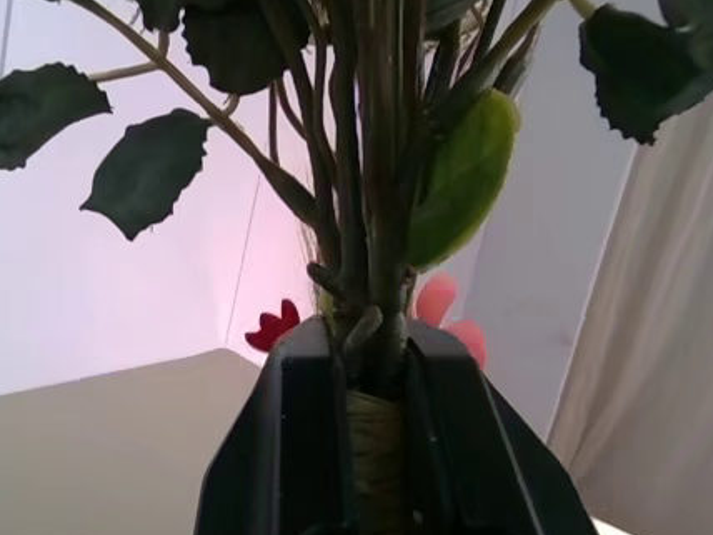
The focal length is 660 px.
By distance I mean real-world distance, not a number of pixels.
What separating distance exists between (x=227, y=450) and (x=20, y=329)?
2.171 ft

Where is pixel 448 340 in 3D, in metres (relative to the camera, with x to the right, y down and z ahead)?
(0.012, 0.010, 0.090)

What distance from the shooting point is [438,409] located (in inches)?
2.90

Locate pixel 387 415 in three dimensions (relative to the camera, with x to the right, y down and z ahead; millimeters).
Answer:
(4, 19, 84)

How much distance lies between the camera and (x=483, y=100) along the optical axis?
0.09m

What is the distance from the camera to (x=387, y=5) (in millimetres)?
83

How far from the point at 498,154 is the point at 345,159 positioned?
2.0cm

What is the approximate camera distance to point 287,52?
91 millimetres

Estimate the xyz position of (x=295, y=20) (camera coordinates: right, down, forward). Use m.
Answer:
(-0.008, -0.034, 0.091)

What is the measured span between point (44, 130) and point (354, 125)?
0.207ft

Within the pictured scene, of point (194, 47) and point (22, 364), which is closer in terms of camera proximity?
point (194, 47)

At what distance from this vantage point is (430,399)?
0.08 metres

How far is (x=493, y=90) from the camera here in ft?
0.29

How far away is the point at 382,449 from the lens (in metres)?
0.08

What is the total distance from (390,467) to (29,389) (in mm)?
696

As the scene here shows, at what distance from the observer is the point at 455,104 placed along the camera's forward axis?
8.8 cm

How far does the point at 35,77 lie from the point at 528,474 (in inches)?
4.06

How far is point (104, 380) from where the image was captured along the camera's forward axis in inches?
29.39
